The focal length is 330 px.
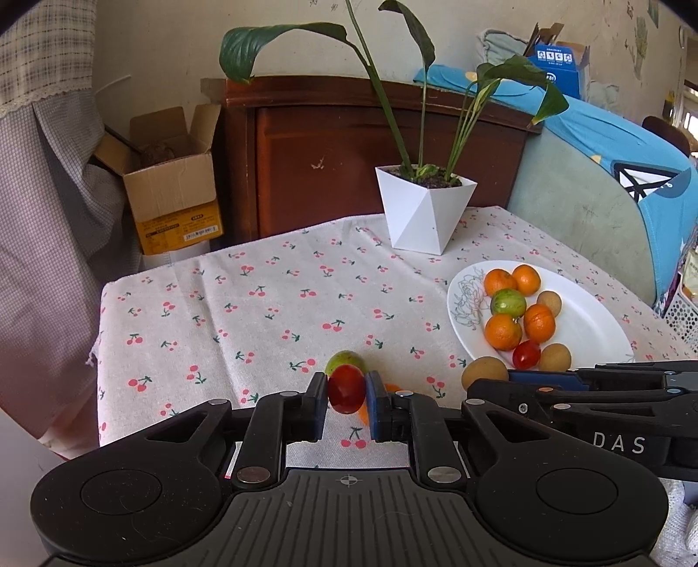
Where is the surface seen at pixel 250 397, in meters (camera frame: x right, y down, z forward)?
(-0.063, 0.060, 0.191)

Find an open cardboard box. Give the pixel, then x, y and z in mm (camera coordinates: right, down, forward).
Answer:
[172, 188], at (-231, -148, 361)

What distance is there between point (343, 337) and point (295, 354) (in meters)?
0.039

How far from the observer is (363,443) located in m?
0.177

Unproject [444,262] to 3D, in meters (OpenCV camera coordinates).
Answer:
(0.103, -0.043, 0.345)

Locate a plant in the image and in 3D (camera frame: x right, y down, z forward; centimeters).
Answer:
(425,214), at (7.6, -8.8, 31.6)

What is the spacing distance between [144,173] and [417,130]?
344 millimetres

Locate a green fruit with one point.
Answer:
(345, 361)

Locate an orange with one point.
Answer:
(391, 388)

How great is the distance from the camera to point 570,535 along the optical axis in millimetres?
35

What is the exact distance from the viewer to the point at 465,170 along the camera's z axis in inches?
16.83

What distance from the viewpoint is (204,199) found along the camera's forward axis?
1.283 ft

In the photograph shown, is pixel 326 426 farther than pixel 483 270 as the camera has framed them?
No

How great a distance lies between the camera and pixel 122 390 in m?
0.174

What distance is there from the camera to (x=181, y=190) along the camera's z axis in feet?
1.209

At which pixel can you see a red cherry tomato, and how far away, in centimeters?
(346, 389), 14.4 centimeters

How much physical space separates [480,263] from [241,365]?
25.0 centimetres

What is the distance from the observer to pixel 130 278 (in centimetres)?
26.8

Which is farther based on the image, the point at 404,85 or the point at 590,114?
the point at 590,114

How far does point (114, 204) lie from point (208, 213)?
14.4 cm

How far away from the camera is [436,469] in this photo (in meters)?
0.061

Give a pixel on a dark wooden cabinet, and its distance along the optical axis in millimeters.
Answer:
(349, 153), 329 millimeters

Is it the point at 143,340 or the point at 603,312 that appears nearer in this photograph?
the point at 143,340
